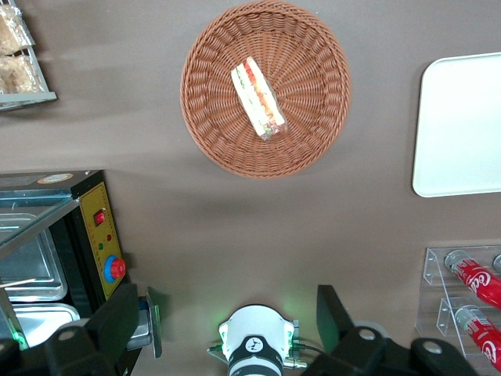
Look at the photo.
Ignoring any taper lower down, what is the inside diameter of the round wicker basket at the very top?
0.274 meters.
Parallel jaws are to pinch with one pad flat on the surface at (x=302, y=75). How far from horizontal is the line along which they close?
87 deg.
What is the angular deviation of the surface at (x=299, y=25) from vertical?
24 deg.
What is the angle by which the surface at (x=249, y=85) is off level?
46 deg.
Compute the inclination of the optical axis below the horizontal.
70 deg.
